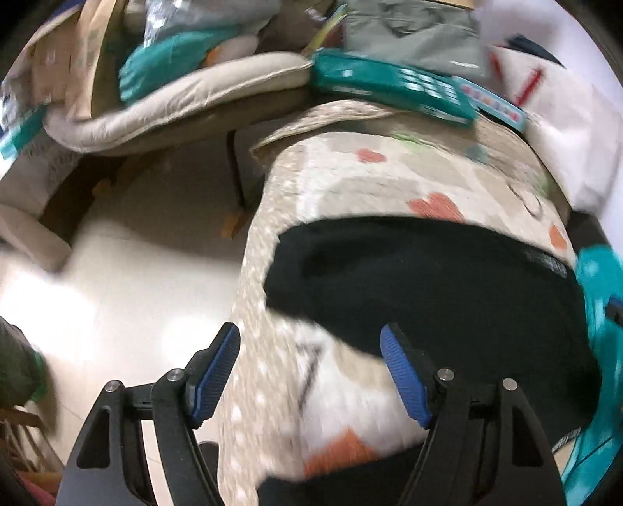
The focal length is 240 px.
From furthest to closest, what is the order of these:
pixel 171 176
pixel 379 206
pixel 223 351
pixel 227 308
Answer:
pixel 171 176
pixel 227 308
pixel 379 206
pixel 223 351

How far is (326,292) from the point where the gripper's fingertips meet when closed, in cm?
6.9

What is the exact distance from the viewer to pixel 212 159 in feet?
2.67

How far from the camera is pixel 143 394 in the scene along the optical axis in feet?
0.20

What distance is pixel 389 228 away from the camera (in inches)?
9.65

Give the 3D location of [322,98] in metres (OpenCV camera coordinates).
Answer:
(0.022, -0.288, 0.351)

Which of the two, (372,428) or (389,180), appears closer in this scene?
(372,428)

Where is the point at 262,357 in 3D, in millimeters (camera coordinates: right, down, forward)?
(-44, 87, 204)

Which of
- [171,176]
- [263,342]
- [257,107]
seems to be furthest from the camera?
[171,176]

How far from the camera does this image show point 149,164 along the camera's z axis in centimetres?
78.3

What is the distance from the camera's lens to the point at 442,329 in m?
0.20

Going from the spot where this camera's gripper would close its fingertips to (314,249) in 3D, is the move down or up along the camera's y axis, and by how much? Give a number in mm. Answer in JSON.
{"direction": "up", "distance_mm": 46}

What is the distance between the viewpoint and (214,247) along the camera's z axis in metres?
0.62

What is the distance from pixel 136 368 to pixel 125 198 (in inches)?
24.53

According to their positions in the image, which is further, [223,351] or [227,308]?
[227,308]

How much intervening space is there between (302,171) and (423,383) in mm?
289

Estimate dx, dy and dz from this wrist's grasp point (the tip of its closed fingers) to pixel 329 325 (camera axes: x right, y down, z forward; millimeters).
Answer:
(16, 19, 66)

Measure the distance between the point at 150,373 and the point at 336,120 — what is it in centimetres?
66.3

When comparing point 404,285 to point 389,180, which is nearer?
point 404,285

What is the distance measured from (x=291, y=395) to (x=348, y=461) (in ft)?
0.25

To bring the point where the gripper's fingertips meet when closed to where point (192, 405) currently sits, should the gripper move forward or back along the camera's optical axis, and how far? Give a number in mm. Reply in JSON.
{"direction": "back", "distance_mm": 70}

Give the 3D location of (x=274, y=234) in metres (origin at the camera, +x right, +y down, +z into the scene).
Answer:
(-0.041, -0.031, 0.267)

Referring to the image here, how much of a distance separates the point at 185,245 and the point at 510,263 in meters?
0.73

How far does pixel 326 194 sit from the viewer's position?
276 mm

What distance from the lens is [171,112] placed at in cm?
27.2

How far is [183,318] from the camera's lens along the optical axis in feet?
1.70

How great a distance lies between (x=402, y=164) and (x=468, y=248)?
158 mm
